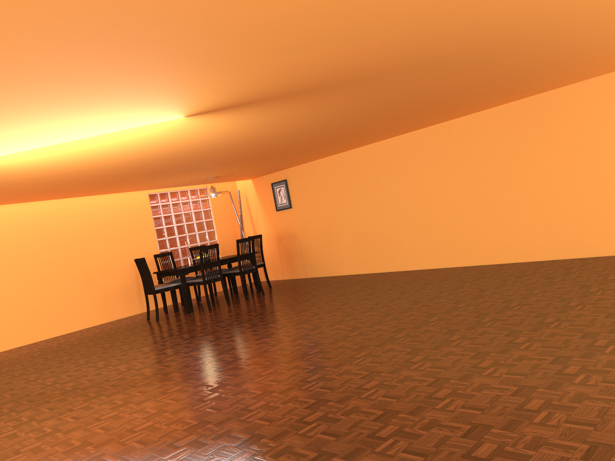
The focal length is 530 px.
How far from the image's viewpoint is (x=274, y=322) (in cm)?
497

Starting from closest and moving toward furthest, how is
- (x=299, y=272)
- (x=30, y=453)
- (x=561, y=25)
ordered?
(x=30, y=453), (x=561, y=25), (x=299, y=272)

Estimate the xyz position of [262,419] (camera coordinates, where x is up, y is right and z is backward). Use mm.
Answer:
(-894, -212, -2520)

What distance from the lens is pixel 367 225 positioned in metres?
7.26

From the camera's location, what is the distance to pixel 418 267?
677cm

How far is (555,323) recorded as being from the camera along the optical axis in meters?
3.20

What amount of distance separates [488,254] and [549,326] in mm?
2983

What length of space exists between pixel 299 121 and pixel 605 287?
2.68 metres

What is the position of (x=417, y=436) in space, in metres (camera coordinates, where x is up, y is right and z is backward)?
(-0.79, 0.42, -2.03)

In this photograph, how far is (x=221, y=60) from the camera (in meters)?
2.56

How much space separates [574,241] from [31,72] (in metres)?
5.05

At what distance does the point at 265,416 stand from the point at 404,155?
473 cm

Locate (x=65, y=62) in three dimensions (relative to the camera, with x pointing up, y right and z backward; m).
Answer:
(0.70, -1.00, -2.20)

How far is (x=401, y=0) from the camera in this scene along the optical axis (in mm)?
2212

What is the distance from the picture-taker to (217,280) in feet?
22.1

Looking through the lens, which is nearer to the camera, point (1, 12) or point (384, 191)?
point (1, 12)

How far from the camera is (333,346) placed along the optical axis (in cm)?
367

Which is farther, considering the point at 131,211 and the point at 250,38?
the point at 131,211

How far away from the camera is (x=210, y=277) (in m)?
6.70

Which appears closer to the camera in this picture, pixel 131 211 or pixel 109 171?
pixel 109 171

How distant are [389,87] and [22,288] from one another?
5.33 meters

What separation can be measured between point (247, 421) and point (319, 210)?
18.0 ft

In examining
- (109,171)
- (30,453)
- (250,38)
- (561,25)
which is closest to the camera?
(250,38)
